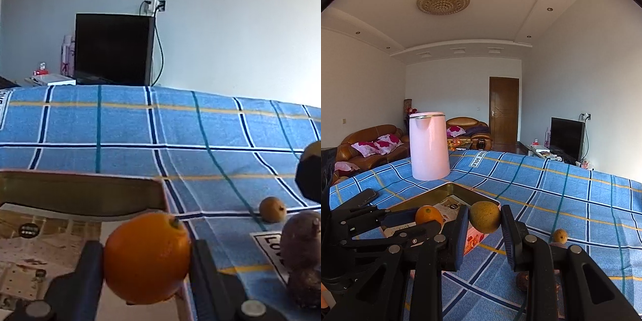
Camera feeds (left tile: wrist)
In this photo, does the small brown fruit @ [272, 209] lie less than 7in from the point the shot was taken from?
No
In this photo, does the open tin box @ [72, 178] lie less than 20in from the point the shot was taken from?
Yes
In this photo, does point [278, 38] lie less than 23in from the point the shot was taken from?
No
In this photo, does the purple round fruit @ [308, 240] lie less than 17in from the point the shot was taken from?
Yes
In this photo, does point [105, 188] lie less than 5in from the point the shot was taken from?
No
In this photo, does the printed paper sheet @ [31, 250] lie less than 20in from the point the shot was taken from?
Yes
